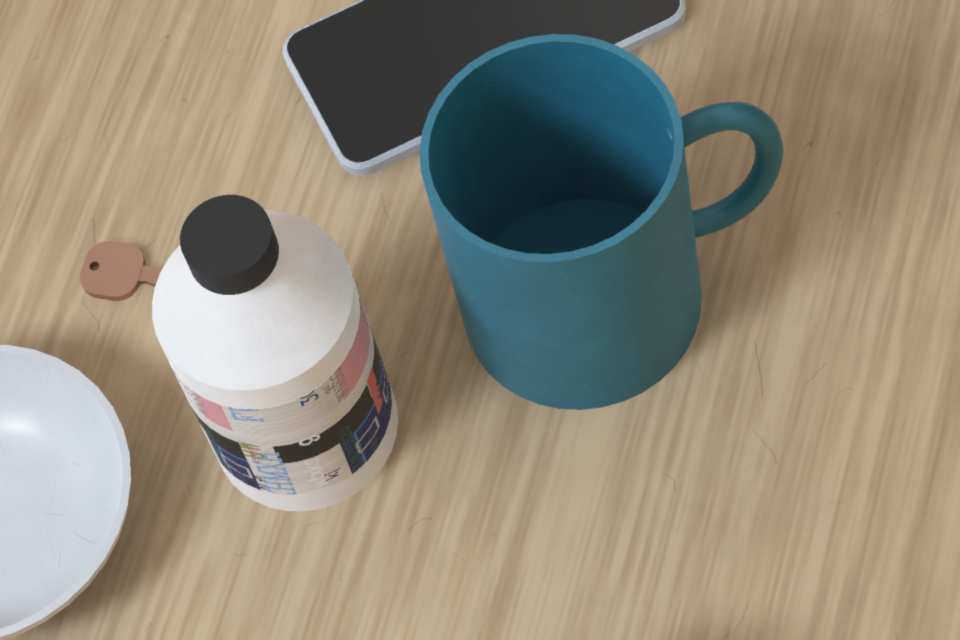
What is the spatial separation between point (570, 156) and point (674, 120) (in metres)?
0.094

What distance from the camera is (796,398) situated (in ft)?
3.287

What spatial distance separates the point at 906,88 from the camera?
1.056m

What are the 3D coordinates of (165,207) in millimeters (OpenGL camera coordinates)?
(-121, 43, -1072)

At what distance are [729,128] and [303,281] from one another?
0.514 feet

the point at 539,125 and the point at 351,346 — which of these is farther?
the point at 539,125

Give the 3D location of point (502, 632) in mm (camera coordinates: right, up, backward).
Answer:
(8, -109, -974)

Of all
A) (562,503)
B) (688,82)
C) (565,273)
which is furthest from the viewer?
(688,82)

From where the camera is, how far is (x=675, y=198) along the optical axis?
3.045 ft

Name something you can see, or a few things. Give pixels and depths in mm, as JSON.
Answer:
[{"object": "phone", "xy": [417, 50], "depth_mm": 1081}, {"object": "key", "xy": [116, 271], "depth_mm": 1058}]

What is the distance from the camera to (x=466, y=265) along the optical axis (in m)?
0.941

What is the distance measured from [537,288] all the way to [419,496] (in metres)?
0.112

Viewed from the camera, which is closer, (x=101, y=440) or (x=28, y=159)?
(x=101, y=440)

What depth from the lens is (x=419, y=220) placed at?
1.056 meters

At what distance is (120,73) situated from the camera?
1104 millimetres

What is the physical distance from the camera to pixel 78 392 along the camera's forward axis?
101.1 centimetres

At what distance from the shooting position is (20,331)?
1.055m

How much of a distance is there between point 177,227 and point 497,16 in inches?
5.85
